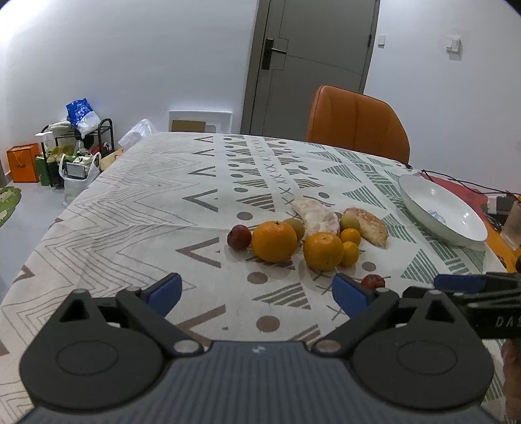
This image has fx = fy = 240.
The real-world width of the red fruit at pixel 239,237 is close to 2.2 centimeters.
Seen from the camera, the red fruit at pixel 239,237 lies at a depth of 22.8 centimeters.
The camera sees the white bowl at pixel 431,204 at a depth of 39.0 centimeters.
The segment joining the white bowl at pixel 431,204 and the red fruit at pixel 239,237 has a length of 39.9 centimeters.
